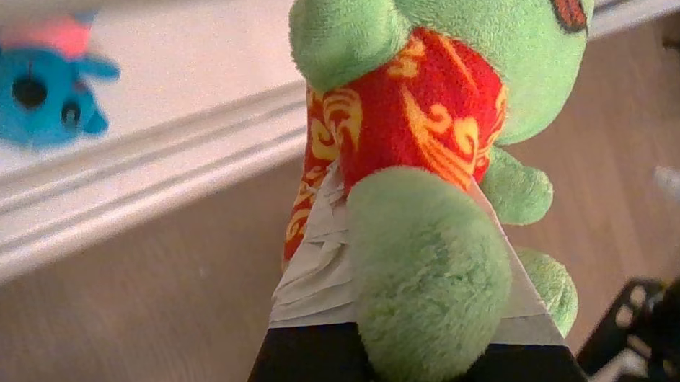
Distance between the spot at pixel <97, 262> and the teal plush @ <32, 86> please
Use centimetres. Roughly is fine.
23 cm
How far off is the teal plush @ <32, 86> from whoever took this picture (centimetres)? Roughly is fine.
54 cm
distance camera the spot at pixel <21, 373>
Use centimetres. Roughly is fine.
57 cm
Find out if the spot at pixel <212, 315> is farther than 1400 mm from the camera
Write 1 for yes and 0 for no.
0
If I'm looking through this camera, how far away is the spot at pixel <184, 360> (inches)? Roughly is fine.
27 in
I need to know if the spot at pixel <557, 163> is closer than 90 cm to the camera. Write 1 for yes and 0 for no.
0
